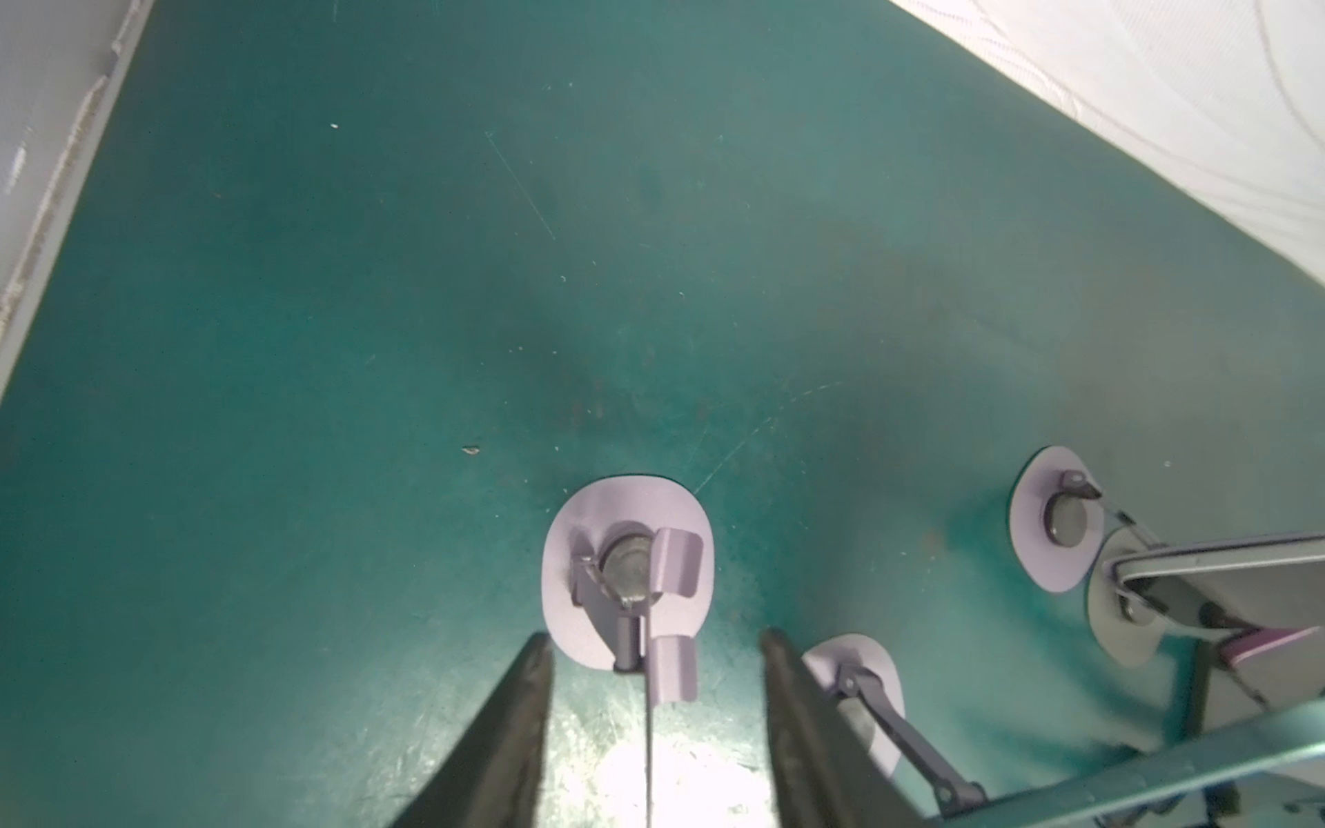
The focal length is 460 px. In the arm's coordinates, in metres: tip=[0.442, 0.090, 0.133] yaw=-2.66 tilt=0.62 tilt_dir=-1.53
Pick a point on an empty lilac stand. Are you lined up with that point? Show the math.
Empty lilac stand: at (626, 566)
Where the gripper would land if lowered vertically: (570, 540)
Gap right in the image ≈ 0.024 m
Gap up in the image ≈ -0.012 m
Image right, in the arm's axes = (cos(yaw), sin(yaw)) = (cos(-2.66), sin(-2.66)) = (-0.886, -0.463)
Image up, in the arm's axes = (-sin(yaw), cos(yaw)) = (0.463, -0.886)
Move = gap right * image right + gap up * image up = 0.024 * (-0.886, -0.463) + (-0.012) * (0.463, -0.886) = (-0.027, 0.000) m
New position = tip + move = (0.442, 0.090) + (-0.027, 0.000) = (0.415, 0.090) m
Distance to move = sqrt((-0.027)^2 + 0.000^2) = 0.027 m
Lined up (within 0.02 m)? 0.027 >= 0.02, so no
